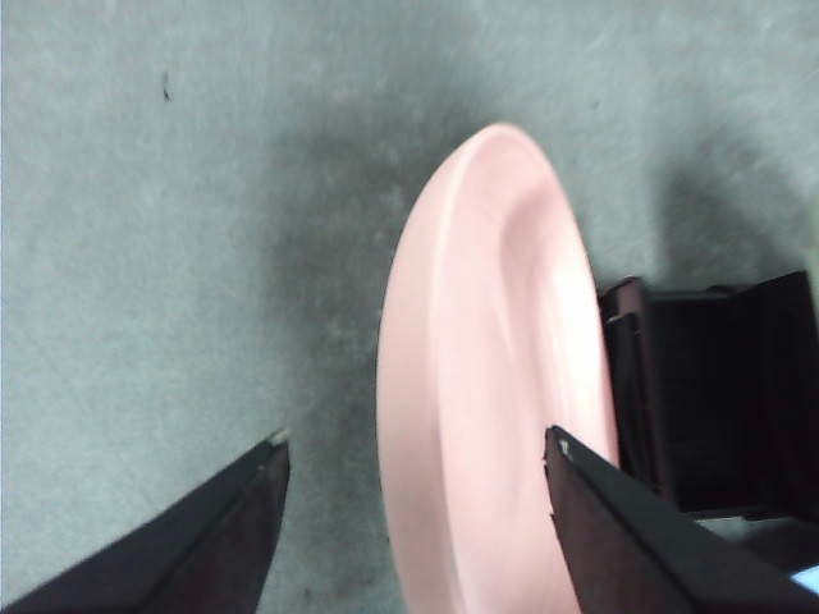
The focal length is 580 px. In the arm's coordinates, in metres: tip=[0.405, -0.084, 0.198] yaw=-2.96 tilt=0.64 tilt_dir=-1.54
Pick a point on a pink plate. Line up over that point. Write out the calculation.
Pink plate: at (493, 352)
Going straight down, the gripper lands at: (415, 449)
Offset right in the picture ≈ 0.042 m
Offset up in the picture ≈ 0.042 m
Picture right, in the arm's axes = (cos(yaw), sin(yaw)) = (cos(-2.96), sin(-2.96)) = (-0.984, -0.181)
Picture up, in the arm's axes = (-sin(yaw), cos(yaw)) = (0.181, -0.984)
Move = offset right × picture right + offset up × picture up = 0.042 × (-0.984, -0.181) + 0.042 × (0.181, -0.984) = (-0.034, -0.049) m
Target = tip + move = (0.405, -0.084) + (-0.034, -0.049) = (0.371, -0.133) m
Distance to move = √((-0.034)² + (-0.049)²) = 0.060 m
Lined up before the move (within 0.02 m)? 0.060 ≥ 0.02, so no
